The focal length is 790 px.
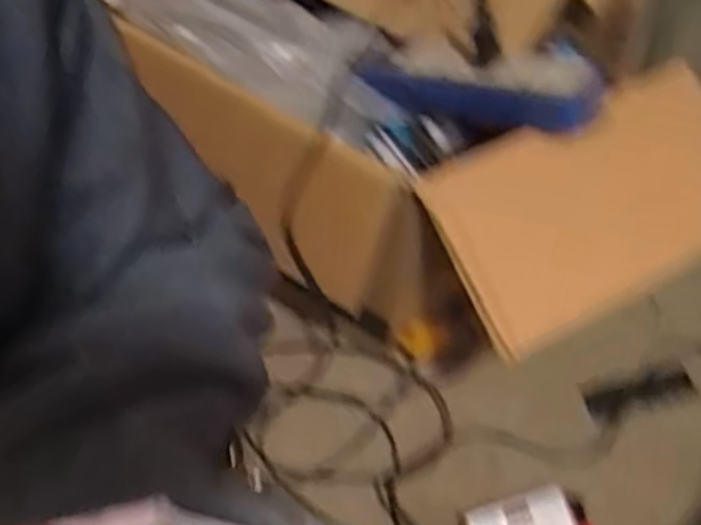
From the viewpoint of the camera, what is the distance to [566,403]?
85.7 centimetres

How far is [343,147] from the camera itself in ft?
1.774

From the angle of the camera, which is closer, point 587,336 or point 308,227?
point 308,227

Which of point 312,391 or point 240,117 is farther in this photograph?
point 312,391

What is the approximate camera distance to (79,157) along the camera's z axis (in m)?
0.282

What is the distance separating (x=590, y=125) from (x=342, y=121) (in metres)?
0.182

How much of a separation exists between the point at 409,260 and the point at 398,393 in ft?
0.682

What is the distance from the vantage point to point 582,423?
85.0 cm

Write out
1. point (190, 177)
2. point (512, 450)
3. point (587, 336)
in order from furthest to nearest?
point (587, 336), point (512, 450), point (190, 177)

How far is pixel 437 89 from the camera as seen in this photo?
0.592m

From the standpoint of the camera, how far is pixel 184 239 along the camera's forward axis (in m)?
0.346

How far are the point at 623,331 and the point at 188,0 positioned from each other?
20.77 inches

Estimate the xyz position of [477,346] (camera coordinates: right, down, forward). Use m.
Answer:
(0.130, 0.085, 0.783)

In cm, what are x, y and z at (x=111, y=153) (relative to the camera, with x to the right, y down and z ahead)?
(-8.4, -3.8, 29.9)

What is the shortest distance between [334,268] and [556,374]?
33.3 centimetres

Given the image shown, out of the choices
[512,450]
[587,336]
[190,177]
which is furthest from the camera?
[587,336]

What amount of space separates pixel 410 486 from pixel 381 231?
0.891 ft

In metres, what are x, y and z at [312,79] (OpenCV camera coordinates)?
(-0.026, -0.136, 0.612)

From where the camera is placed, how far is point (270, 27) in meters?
0.624

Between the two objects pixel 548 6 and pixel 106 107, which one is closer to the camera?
pixel 106 107

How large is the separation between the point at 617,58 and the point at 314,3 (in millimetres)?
276

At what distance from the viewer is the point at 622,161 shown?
57.6cm

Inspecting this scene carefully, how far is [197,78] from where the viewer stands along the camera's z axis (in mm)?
580
